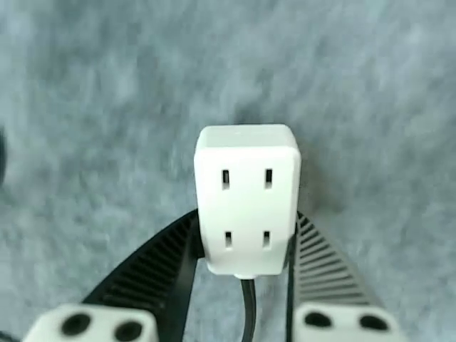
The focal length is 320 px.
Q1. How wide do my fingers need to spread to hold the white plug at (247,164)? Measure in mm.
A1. Just about 31 mm.

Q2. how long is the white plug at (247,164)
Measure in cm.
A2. 5.6 cm, roughly.

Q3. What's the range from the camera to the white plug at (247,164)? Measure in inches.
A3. Roughly 3.7 in from the viewpoint.

